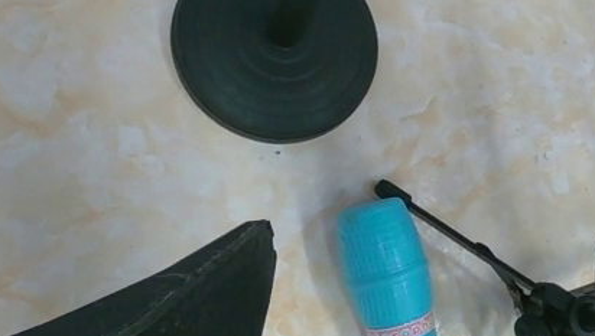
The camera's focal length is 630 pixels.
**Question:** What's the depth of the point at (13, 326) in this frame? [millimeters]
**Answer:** approximately 318 millimeters

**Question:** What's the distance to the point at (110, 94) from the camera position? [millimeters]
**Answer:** approximately 337 millimeters

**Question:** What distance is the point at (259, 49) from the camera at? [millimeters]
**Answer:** approximately 333 millimeters

